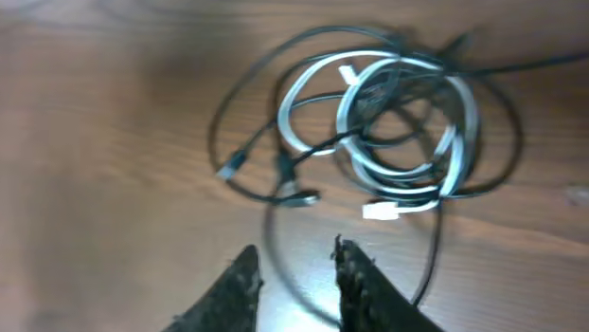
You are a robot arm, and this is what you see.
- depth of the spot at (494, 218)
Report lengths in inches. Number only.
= 8.7
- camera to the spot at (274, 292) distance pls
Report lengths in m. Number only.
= 0.280
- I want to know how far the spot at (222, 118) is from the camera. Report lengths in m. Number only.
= 0.322
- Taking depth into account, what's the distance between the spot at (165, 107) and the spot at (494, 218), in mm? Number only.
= 340
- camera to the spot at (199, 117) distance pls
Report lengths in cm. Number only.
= 33.4
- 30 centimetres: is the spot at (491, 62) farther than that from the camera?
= No
